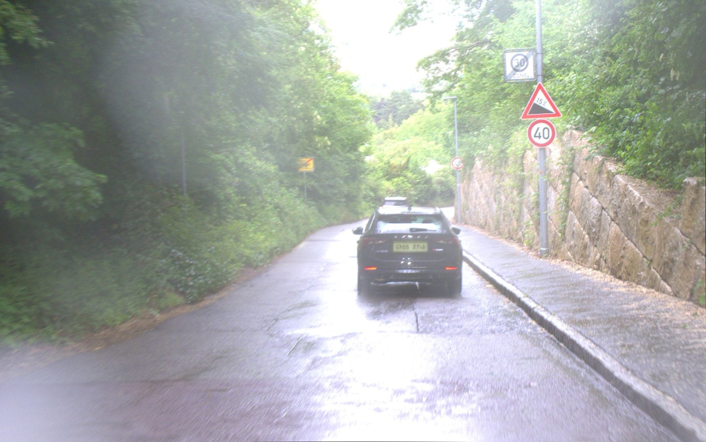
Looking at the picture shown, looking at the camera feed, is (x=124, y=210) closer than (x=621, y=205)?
Yes

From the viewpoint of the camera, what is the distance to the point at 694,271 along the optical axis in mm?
14968

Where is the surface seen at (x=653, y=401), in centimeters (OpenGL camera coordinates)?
(212, -128, -883)

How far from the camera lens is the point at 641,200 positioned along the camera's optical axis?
61.2ft

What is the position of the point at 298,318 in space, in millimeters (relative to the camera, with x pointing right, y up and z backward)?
(-686, -1312, -16410)

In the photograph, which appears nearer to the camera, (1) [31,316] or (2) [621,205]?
(1) [31,316]

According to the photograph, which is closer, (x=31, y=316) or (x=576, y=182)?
(x=31, y=316)

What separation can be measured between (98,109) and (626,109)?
384 inches

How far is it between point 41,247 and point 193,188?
886 cm

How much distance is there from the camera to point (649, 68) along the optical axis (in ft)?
65.1

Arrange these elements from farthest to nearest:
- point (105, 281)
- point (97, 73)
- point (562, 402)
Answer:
point (97, 73) > point (105, 281) > point (562, 402)

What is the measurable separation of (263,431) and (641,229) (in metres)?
11.2

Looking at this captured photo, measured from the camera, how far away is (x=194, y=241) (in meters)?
20.9

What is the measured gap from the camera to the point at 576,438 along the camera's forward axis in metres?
8.02

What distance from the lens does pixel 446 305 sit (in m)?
18.6

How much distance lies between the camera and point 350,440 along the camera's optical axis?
8.12 meters

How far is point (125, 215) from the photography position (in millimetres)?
17873

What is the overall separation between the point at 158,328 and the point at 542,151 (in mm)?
18070

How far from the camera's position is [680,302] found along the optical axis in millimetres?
14794

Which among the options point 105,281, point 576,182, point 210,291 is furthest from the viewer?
point 576,182

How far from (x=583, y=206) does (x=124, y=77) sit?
10.4 metres

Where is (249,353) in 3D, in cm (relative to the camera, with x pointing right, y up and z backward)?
(-105, -140, -1301)

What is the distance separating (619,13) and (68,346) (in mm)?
14366
